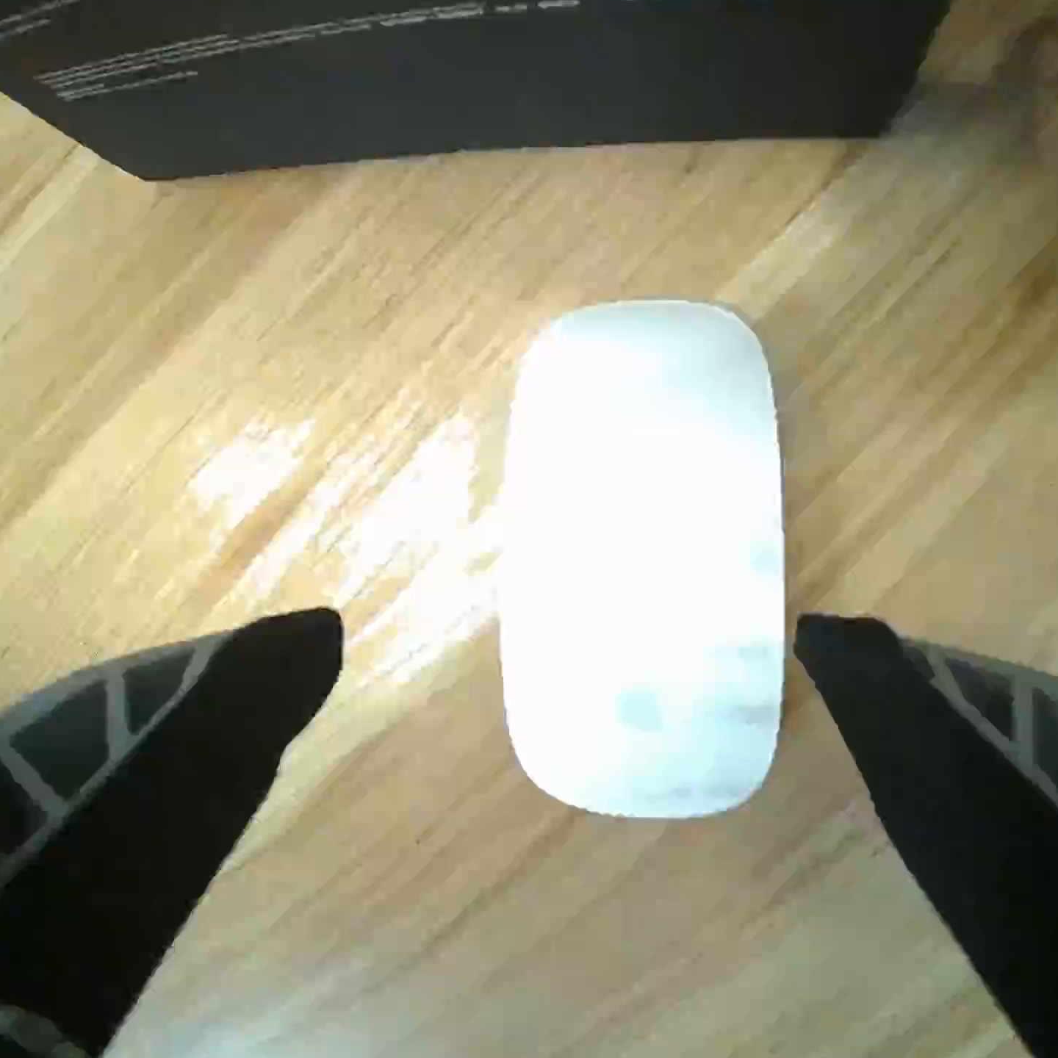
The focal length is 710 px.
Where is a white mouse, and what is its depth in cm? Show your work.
Position in the image: (642, 479)
Edge pixels: (635, 302), (645, 816)
Apparent size = sqrt((645 - 635)**2 + (816 - 302)**2) = 514 px
Actual size ~ 11.3 cm
Distance from the camera = focal length * actual size / apparent size = 710 * 11.3 / 514 = 15.6 cm
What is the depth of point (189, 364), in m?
0.192
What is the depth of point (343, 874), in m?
0.162
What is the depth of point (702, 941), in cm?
14.5
